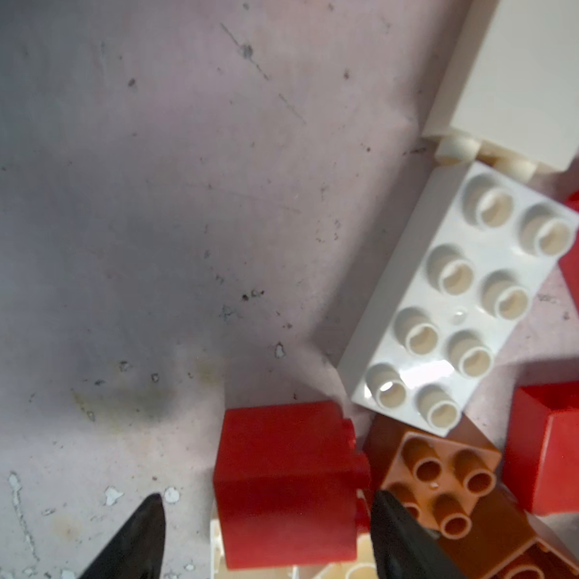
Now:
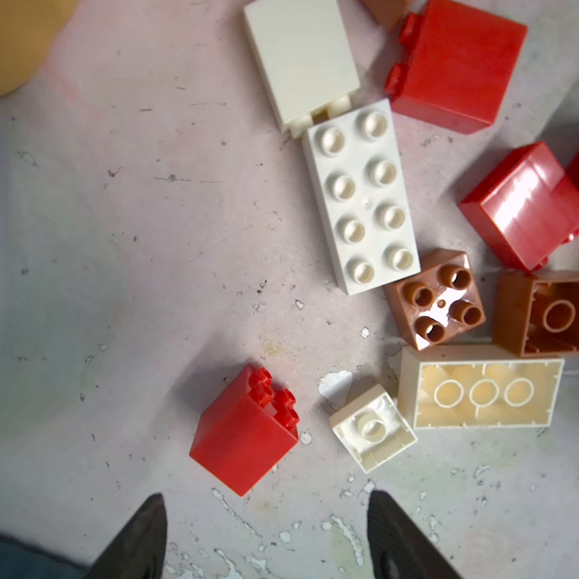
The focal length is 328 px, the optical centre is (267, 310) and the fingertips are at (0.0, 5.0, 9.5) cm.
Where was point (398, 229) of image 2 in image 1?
[467, 377]
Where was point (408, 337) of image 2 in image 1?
[371, 489]
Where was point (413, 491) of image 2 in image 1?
out of view
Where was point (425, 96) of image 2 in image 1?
out of view
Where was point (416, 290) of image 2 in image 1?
[426, 458]
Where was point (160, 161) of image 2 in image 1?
[249, 10]
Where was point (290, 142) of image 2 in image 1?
[423, 156]
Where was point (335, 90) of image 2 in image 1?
[532, 150]
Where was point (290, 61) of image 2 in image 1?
[516, 66]
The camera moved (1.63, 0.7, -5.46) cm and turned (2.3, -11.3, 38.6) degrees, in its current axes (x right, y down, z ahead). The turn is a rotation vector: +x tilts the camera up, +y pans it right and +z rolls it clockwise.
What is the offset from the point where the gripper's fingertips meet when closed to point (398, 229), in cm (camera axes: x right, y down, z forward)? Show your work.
Same point in image 1: (467, 377)
Lens distortion: small
Corrected for the turn = (467, 377) rotated by (-2.3, 11.3, -38.6) degrees = (568, 215)
Parallax in x = 568 − 398 = 170 px
Pixels from centre = 568 − 267 = 301 px
Depth = (focal length × move right − pixels from centre × move ahead) / parallax = (328 × 1.63 − 301 × (-5.46)) / 170 = (534.64 − (-1643.46)) / 170 = 2178.1 / 170 = 12.8 cm
Right of the camera ≈ 5.1 cm
Down from the camera ≈ -3.0 cm
Offset = (right, down, depth) − fingertips = (5.1, -3.0, 12.8) − (0.0, 5.0, 9.5) = (5.1, -8.0, 3.3) cm
Would closing now pinch that exact spot? no
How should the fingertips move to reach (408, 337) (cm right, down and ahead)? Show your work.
Same point in image 1: (371, 489)
Lens distortion: small
Corrected for the turn = (371, 489) rotated by (-2.3, 11.3, -38.6) degrees = (557, 386)
Parallax in x = 557 − 408 = 149 px
Pixels from centre = 557 − 267 = 290 px
Depth = (focal length × move right − pixels from centre × move ahead) / parallax = (328 × 1.63 − 290 × (-5.46)) / 149 = (534.64 − (-1583.4)) / 149 = 2118.04 / 149 = 14.2 cm
Right of the camera = (x − centre x) × depth / focal length = (408 − 267) × 14.2 / 328 = 6.1 cm
Down from the camera = (y − centre y) × depth / focal length = (337 − 310) × 14.2 / 328 = 1.2 cm
Offset = (right, down, depth) − fingertips = (6.1, 1.2, 14.2) − (0.0, 5.0, 9.5) = (6.1, -3.8, 4.7) cm
Would closing now pinch that exact spot? no
